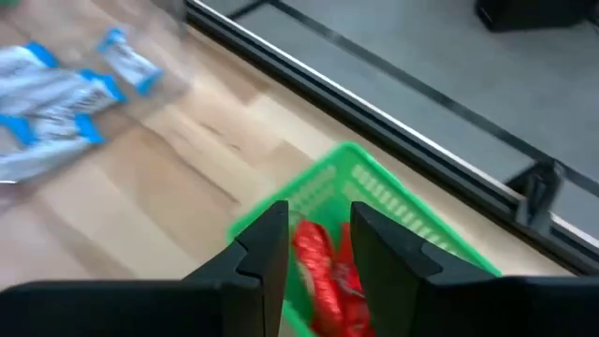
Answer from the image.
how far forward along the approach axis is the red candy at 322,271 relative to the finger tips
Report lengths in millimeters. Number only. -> 58
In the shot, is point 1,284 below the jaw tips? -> Yep.
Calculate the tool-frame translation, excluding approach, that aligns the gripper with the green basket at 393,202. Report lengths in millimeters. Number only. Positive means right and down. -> [56, 43]
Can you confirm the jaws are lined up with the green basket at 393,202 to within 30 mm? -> Nope.
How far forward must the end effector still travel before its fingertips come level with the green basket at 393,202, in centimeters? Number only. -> 9.6
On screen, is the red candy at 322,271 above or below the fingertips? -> Below.
